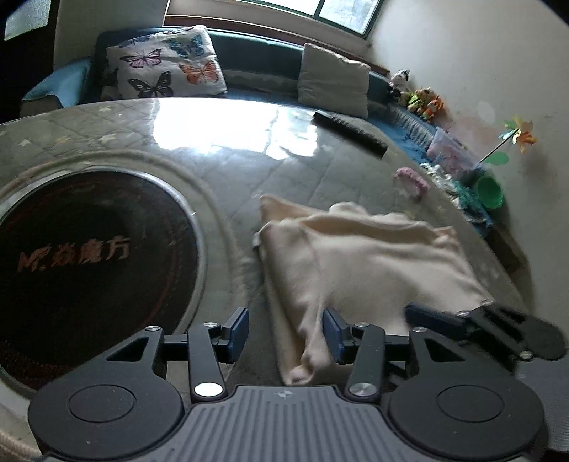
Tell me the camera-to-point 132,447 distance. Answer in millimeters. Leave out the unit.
36
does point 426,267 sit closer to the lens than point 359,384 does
no
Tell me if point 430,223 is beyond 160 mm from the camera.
yes
